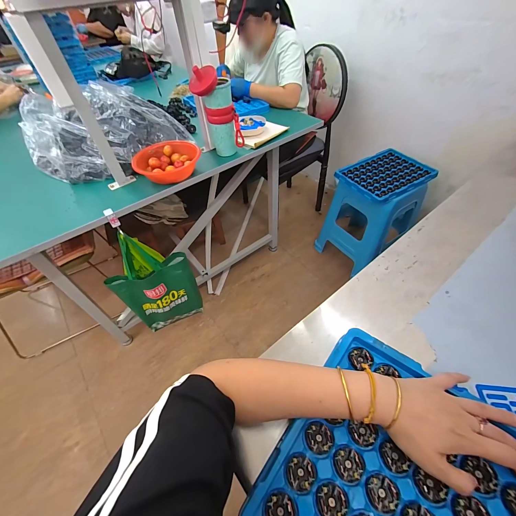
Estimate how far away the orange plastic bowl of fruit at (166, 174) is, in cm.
80.3
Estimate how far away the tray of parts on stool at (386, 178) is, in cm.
115.7
